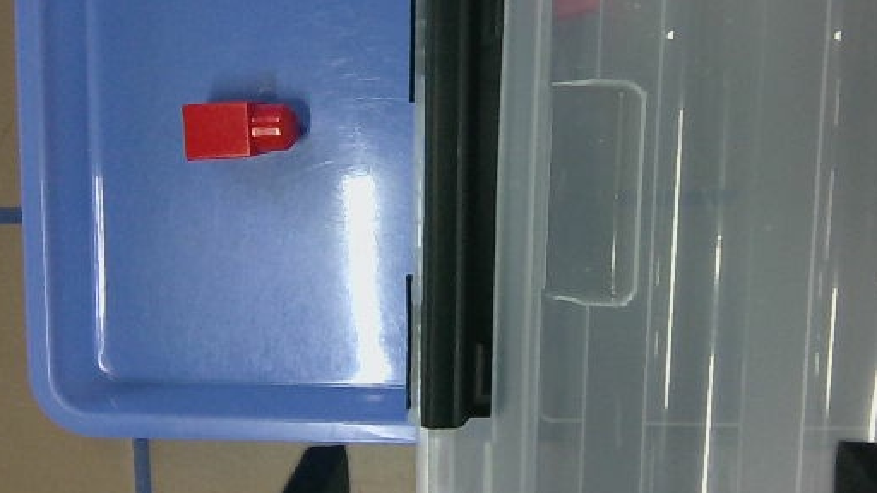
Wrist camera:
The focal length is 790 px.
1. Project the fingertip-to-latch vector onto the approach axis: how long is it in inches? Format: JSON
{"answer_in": 5.6}
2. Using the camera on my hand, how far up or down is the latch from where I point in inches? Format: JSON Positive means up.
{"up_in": 1.4}
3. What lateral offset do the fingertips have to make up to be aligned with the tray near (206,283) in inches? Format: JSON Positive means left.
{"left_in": 8.3}
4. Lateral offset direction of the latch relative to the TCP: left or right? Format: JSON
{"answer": "left"}
